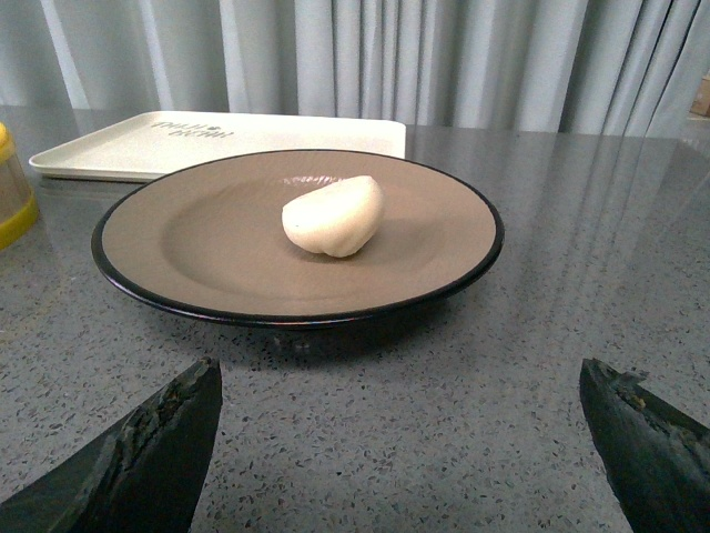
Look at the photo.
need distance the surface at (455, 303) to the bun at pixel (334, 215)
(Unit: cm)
9 centimetres

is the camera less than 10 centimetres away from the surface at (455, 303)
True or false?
false

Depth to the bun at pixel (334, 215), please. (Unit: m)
0.23 metres

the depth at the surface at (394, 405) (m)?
0.19 metres

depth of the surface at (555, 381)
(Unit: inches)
8 inches

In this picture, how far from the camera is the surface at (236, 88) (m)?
0.67 metres

